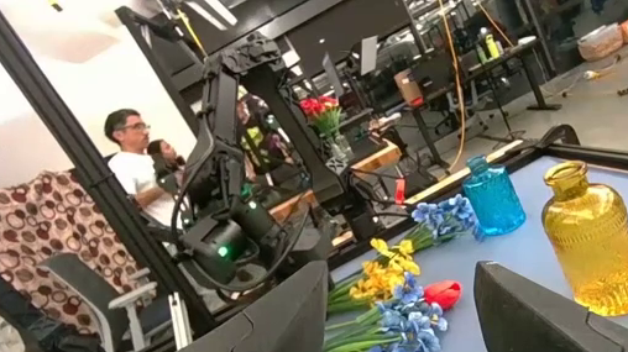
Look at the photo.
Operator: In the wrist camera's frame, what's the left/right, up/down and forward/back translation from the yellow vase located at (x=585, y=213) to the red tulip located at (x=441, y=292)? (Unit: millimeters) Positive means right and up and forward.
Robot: (-88, -88, +140)
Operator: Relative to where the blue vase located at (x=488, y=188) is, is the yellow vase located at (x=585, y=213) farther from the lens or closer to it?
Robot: closer
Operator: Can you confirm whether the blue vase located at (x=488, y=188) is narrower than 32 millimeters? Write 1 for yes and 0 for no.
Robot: 0
